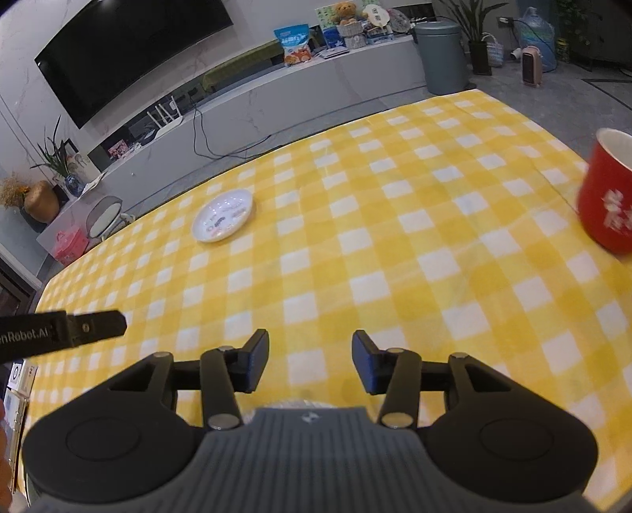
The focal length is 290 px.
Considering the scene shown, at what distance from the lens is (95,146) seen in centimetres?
155.8

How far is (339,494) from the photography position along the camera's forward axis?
37 mm

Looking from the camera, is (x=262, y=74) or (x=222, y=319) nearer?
(x=222, y=319)

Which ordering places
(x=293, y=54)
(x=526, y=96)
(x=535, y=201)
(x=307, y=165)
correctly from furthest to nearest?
(x=293, y=54), (x=526, y=96), (x=307, y=165), (x=535, y=201)

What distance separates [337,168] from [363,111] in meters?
1.232

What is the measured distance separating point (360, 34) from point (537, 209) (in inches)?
62.31

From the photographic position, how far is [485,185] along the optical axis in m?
0.274

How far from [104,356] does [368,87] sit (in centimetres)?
164.3

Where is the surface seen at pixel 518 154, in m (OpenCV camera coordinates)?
(0.259, -0.141, 0.286)

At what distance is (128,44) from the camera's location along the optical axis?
106.7 centimetres

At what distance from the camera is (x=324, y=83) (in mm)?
1354

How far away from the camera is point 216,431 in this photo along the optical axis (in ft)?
0.170

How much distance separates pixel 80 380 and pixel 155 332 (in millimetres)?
172

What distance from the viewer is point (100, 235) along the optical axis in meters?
1.248

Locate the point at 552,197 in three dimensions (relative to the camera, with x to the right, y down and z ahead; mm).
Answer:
(256, -73, 231)

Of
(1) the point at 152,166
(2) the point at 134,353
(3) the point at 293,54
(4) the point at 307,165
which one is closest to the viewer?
(2) the point at 134,353

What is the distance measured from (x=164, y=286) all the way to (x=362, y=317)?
0.870 ft

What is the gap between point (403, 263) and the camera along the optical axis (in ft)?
0.838

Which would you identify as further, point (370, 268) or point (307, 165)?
point (307, 165)

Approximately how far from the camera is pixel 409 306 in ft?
0.748

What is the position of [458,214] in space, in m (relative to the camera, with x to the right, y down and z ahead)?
(0.146, -0.051, 0.265)

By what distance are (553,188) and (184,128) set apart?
5.505ft

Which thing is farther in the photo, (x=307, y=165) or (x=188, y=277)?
(x=307, y=165)
